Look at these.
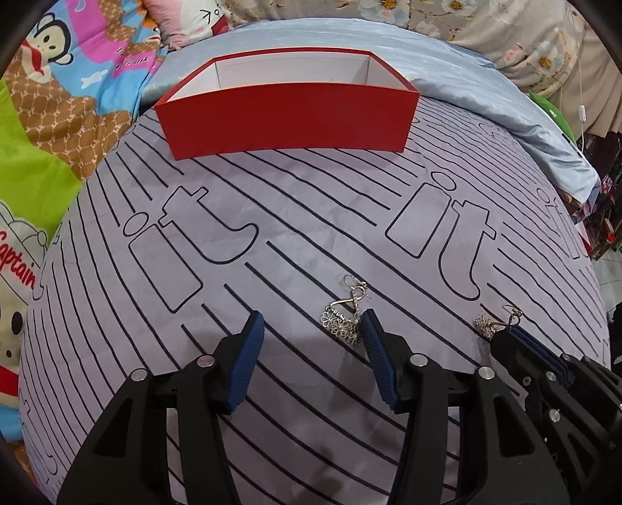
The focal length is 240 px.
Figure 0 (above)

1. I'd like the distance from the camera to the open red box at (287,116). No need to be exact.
17 cm
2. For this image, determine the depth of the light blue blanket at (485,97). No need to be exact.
29 cm
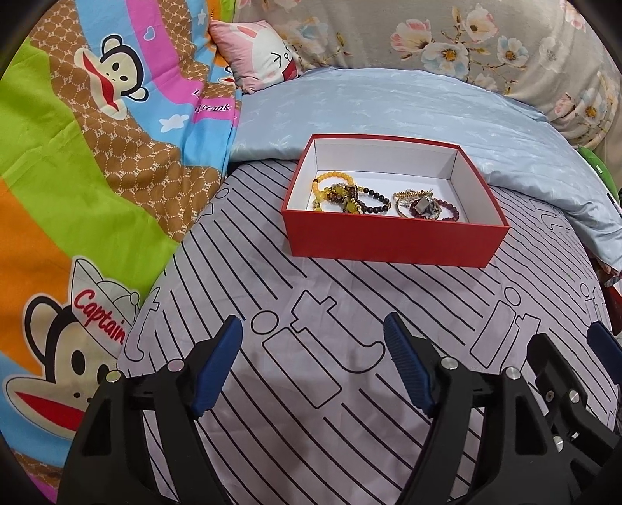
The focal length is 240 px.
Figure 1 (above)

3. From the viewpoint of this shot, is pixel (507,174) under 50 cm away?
yep
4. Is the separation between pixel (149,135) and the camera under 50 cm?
yep
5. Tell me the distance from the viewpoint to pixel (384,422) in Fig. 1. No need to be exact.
15 cm
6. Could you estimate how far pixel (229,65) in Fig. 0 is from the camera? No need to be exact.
25 cm
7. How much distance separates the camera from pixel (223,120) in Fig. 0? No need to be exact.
17 cm
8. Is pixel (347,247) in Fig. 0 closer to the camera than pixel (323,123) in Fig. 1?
yep
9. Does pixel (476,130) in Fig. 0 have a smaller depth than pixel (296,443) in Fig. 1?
nope
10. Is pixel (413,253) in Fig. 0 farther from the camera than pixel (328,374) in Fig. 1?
nope
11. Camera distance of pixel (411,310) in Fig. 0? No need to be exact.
13 cm
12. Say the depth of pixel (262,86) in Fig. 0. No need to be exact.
15 cm
